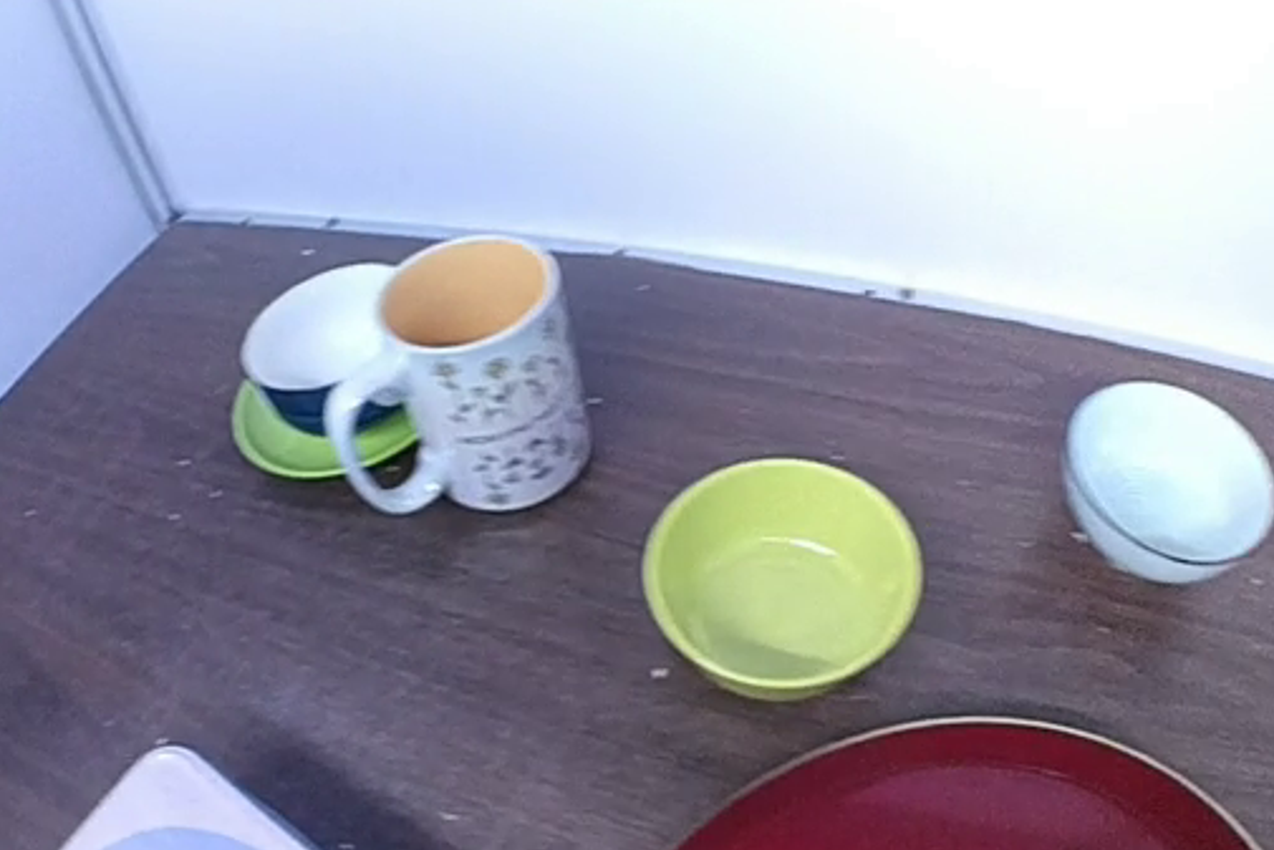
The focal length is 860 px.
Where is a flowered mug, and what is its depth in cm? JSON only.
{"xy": [470, 308], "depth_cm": 42.7}
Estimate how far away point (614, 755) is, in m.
0.351
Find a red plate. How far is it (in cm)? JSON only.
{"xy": [947, 810], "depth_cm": 30.5}
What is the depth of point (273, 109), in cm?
65.0
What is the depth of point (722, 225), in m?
0.573
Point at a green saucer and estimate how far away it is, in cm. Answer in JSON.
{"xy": [278, 447], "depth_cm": 48.7}
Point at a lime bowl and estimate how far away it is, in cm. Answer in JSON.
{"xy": [778, 566], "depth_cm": 38.6}
